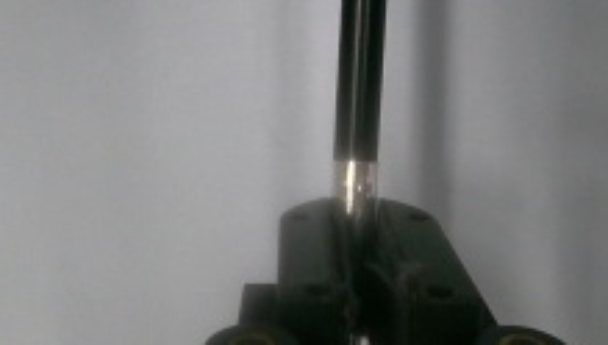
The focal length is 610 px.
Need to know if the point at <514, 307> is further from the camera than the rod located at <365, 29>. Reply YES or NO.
YES
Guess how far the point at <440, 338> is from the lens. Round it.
7 cm
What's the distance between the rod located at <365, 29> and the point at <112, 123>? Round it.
9 cm
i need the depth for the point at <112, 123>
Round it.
16 cm
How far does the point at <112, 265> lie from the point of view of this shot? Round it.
16 cm
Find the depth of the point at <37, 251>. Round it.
16 cm
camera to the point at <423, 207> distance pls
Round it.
15 cm
